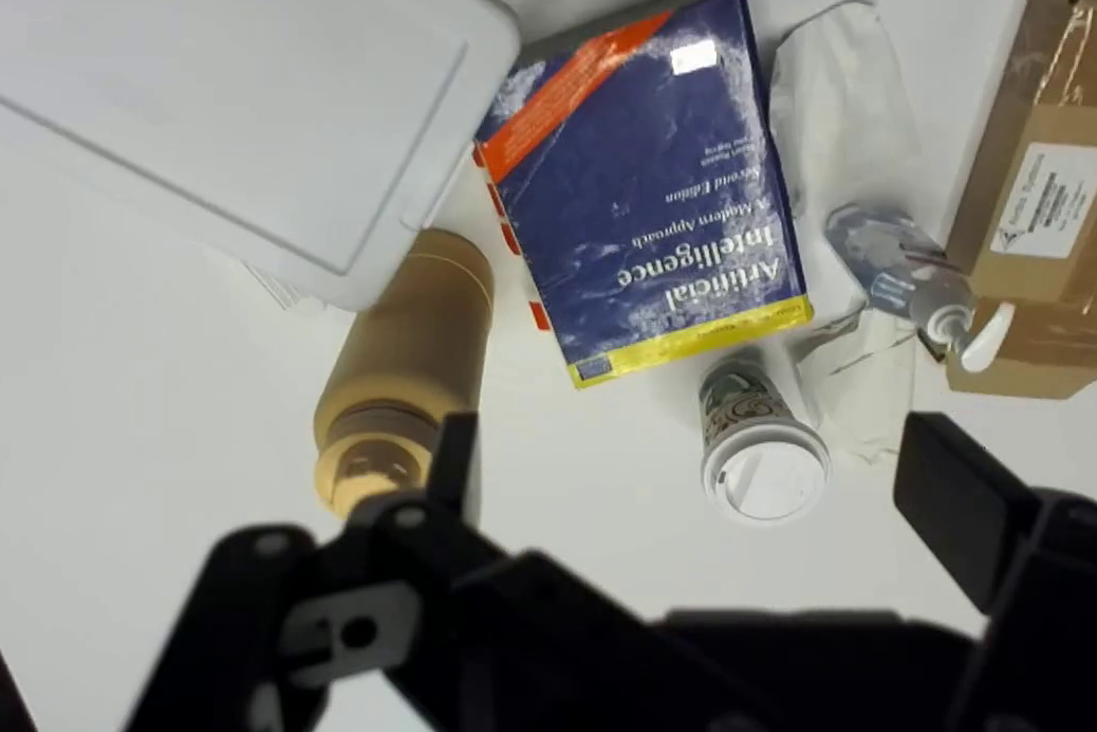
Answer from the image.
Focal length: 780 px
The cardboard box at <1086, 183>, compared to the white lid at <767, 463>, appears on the right side in the image.
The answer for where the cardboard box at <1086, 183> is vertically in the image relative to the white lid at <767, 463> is up.
